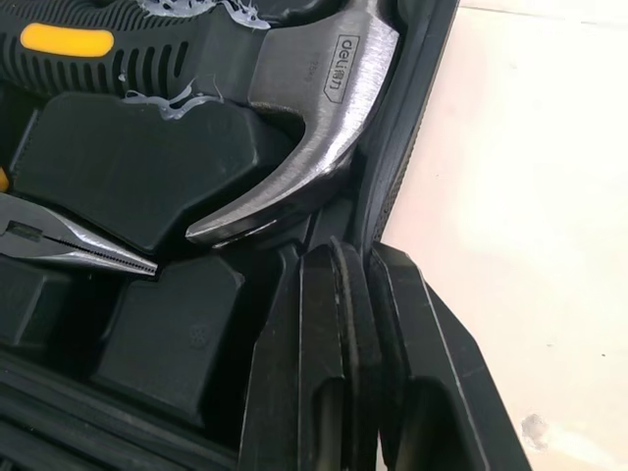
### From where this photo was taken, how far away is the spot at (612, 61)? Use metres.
Estimated at 0.124 m.

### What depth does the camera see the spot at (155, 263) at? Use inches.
Depth: 4.0 in.

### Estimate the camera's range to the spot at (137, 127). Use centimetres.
10.9 cm.

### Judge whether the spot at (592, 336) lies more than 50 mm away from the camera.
Yep.

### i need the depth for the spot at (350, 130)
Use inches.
3.7 in from the camera.

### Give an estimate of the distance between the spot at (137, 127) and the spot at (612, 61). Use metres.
They're about 0.152 m apart.

